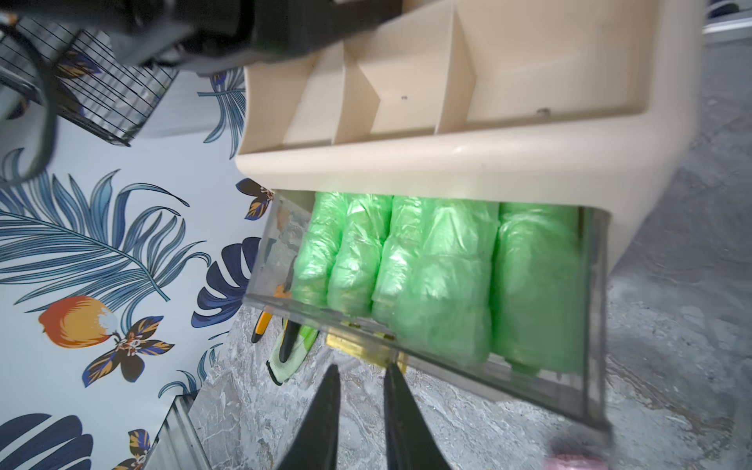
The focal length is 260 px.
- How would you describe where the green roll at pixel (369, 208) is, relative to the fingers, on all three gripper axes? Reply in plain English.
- 0.2 centimeters to the right, 3.4 centimeters up and 7.1 centimeters forward to reach the green roll at pixel (369, 208).
